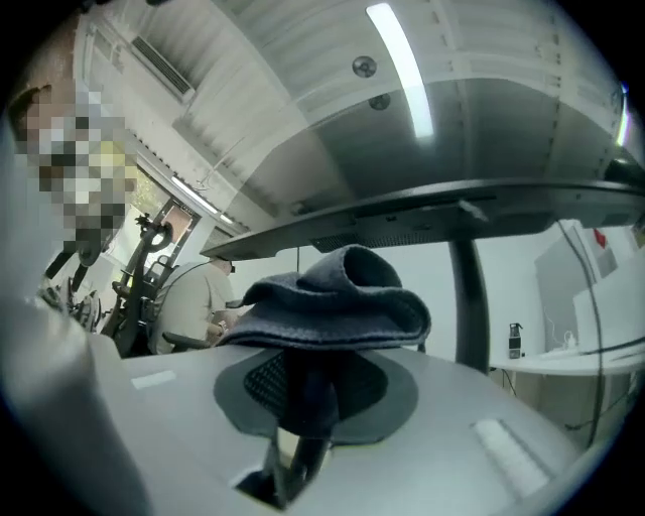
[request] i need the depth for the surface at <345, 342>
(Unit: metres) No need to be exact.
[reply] It's 0.07 m away.
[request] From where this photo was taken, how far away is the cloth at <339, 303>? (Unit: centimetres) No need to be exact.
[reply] That's 9 cm.
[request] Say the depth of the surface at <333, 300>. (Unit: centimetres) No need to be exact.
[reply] 8 cm, roughly.
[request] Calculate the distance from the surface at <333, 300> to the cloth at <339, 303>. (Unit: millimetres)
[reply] It's about 4 mm.
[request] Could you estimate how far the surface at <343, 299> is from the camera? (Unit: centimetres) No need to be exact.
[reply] Somewhere near 8 cm.
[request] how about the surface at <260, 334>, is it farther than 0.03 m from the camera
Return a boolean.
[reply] true
